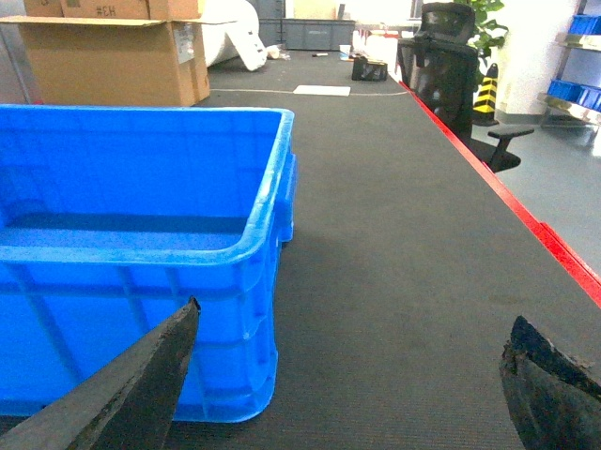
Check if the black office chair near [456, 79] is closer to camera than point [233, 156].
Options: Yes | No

No

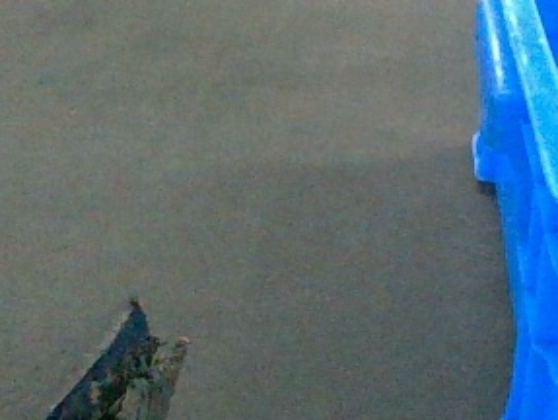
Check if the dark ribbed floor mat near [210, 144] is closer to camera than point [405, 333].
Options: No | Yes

No

